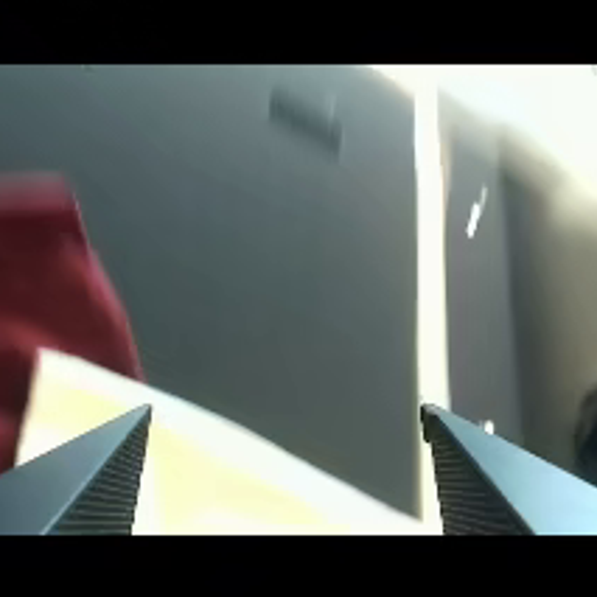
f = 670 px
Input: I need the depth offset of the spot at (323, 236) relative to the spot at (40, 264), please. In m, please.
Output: 0.153
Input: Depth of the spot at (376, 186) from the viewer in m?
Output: 0.606
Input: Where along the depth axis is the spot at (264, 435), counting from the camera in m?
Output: 0.434
